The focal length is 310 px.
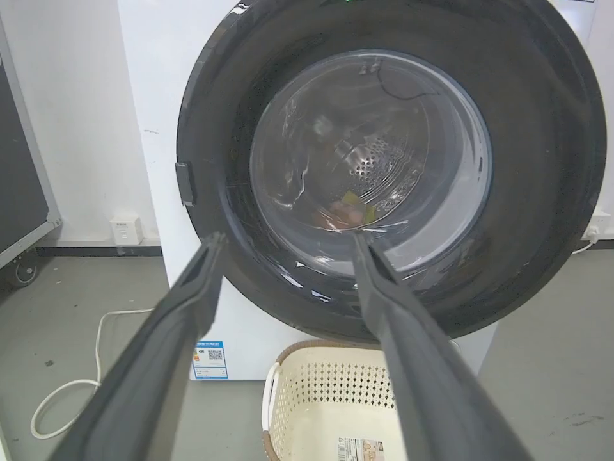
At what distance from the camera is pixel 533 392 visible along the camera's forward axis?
0.673 metres

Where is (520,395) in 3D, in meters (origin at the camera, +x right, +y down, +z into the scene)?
(0.449, 0.348, 0.667)

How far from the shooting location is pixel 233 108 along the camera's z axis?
40.3 centimetres

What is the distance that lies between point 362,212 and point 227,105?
0.270 meters

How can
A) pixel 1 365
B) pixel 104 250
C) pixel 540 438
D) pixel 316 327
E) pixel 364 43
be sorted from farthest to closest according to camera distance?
pixel 104 250 > pixel 1 365 > pixel 540 438 > pixel 316 327 > pixel 364 43

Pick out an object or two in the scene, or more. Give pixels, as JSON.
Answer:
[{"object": "door", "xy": [537, 160]}]

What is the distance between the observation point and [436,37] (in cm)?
33.9

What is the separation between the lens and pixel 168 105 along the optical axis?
40.6cm

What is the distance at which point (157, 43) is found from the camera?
37.3 centimetres

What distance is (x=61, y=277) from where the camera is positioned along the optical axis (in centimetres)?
101.8

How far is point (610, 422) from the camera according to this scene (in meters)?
0.608

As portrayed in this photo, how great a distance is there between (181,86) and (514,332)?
0.942 m

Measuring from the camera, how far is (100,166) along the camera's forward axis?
38.89 inches

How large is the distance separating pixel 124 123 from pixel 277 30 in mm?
803

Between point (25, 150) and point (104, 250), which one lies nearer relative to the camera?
point (25, 150)

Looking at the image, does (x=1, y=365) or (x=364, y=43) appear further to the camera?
(x=1, y=365)

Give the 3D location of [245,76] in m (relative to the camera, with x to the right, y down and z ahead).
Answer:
(-0.076, -0.192, 0.381)

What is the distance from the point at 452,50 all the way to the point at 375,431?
627 mm
